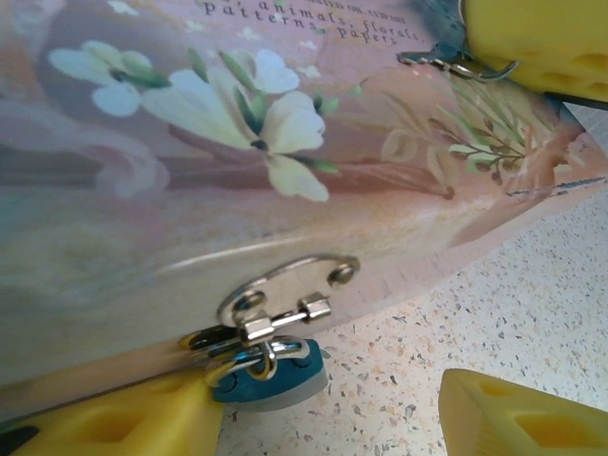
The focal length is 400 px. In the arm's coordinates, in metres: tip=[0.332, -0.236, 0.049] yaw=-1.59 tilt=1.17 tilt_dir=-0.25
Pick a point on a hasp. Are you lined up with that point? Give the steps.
Hasp: pixel (290, 316)
Spot straight below the gripper: (273, 421)
Gap right in the picture ~ -0.019 m, after correcting for the viewing angle (in raw pixels, the point is right of the landing spot)
Gap up in the picture ~ 0.007 m
Picture right, in the arm's axes = (cos(yaw), sin(yaw)) = (cos(-1.59), sin(-1.59)) = (-0.019, -1.000)
Picture up, in the arm's axes = (-sin(yaw), cos(yaw)) = (1.000, -0.019)
Move = gap right * picture right + gap up * picture up = -0.019 * (-0.019, -1.000) + 0.007 * (1.000, -0.019) = (0.007, 0.019) m
Target = tip + move = (0.332, -0.236) + (0.007, 0.019) = (0.339, -0.217) m
Distance to move = sqrt(0.007**2 + 0.019**2) = 0.02025 m
Lined up (within 0.02 m)? 0.02025 >= 0.02, so no
